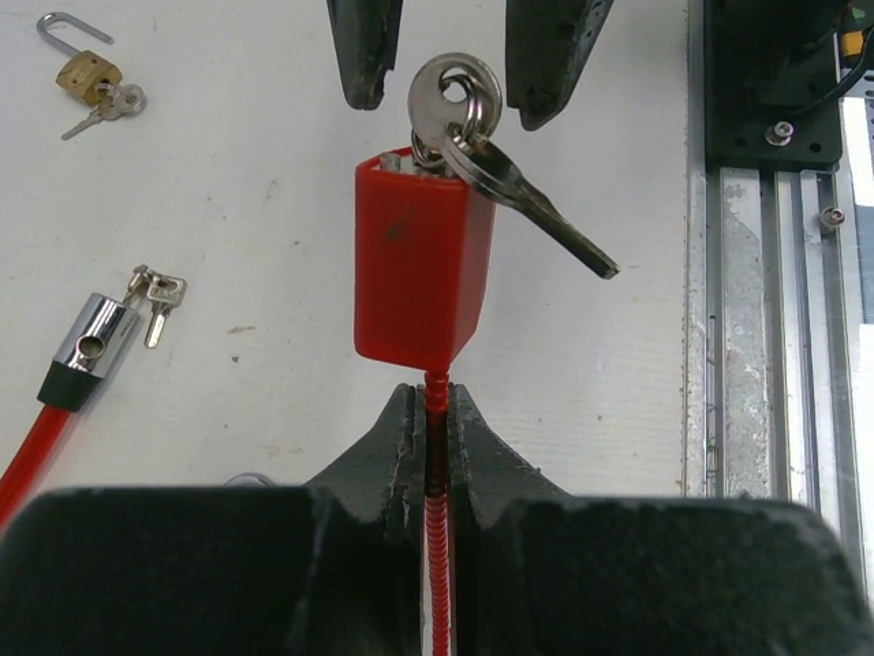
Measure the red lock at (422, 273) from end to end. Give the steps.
True span ≈ 3.1 cm
Opposite edges: (420, 368), (425, 174)
Span in pixels = sqrt((425 - 420)^2 + (368 - 174)^2) = 194 px
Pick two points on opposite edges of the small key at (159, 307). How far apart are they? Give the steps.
True span ≈ 4.0 cm
Opposite edges: (145, 345), (171, 277)
Span in pixels = sqrt((171 - 145)^2 + (345 - 277)^2) = 73 px
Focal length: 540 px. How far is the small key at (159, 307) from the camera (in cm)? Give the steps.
Distance from the camera = focal length * true span / span in pixels = 540 * 4.0 / 73 = 29.6 cm
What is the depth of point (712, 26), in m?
0.318
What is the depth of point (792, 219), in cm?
29.1
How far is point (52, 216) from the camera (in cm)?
31.8
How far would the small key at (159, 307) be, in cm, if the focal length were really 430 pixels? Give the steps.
Distance from the camera = focal length * true span / span in pixels = 430 * 4.0 / 73 = 23.6 cm
